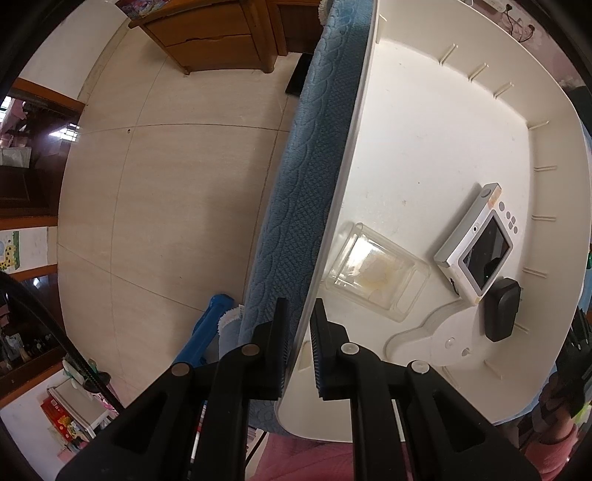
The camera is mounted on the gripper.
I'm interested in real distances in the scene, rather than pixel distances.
- Can you estimate how far point (212, 367) is from point (103, 260)? Tell me briefly.
- Somewhere around 135.6 cm.
- How far is point (376, 242) from point (143, 307)? Tell me briefly.
- It's about 117.2 cm.
- Of point (103, 260) and point (376, 242), which sits deeper in the scene? Tell me briefly.
- Point (103, 260), by depth.
- At what distance from the camera does point (450, 113) appear? Tell me briefly.
- Somewhere near 14.5 cm.
